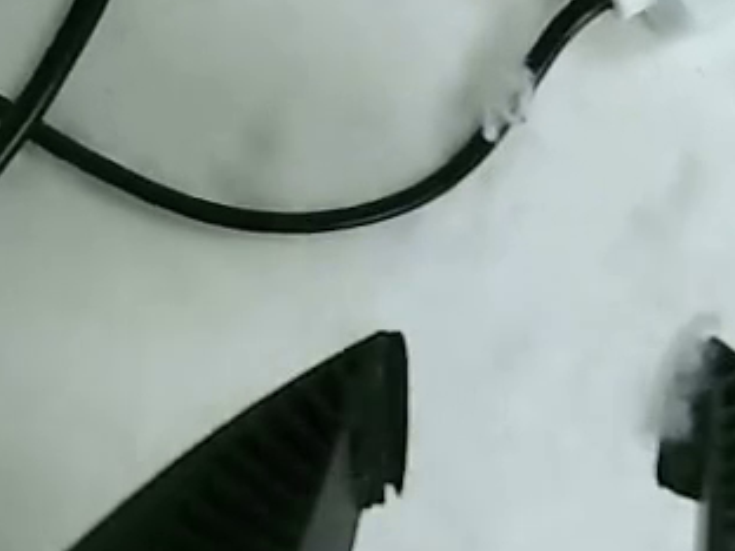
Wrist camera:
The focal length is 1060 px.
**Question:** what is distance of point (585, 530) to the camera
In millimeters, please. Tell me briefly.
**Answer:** I'd say 194 millimetres.

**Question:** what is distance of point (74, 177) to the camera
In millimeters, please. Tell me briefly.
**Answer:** I'd say 195 millimetres.

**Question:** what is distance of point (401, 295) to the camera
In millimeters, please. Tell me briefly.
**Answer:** I'd say 195 millimetres.

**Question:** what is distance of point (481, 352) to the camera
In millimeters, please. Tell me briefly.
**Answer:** I'd say 195 millimetres.

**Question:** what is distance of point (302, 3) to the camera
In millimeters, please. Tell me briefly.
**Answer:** I'd say 196 millimetres.

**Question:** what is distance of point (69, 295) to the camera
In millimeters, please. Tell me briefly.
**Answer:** I'd say 194 millimetres.

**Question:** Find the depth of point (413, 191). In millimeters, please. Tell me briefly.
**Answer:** It's 192 millimetres away.

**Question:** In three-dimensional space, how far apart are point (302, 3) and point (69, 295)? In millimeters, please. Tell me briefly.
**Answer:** They're about 67 millimetres apart.

